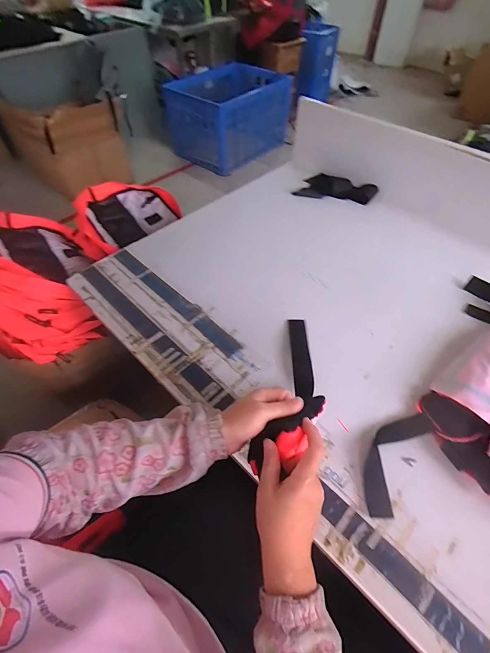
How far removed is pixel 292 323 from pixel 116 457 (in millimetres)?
460

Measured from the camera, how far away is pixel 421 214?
1.062 m

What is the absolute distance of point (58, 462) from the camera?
36.0 cm

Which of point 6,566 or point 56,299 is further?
point 56,299

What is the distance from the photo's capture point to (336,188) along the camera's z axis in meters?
1.099

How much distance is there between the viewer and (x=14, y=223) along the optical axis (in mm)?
1073

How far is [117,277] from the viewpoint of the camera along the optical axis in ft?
2.814

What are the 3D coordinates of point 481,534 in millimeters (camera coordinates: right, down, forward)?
(344, 302, 480)

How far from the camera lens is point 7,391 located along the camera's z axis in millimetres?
1461

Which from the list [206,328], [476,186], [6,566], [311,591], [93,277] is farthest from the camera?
[476,186]

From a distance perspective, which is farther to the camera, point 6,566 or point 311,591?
point 311,591

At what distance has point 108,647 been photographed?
0.240m

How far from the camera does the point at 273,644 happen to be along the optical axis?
29.9 centimetres

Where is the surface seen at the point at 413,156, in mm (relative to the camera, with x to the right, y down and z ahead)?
(519, -524, 1021)

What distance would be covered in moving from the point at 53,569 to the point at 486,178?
1.263 meters

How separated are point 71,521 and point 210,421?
0.615 ft

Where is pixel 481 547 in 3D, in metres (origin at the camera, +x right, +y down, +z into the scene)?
(0.336, 0.314, 0.470)

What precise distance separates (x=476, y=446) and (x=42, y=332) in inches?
39.38

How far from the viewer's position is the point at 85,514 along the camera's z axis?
38.8 cm

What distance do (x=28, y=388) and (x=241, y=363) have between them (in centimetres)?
123.0

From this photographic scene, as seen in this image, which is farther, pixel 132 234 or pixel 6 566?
pixel 132 234

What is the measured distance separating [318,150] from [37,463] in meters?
1.231

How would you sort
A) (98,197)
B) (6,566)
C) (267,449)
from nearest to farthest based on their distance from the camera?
(6,566) → (267,449) → (98,197)
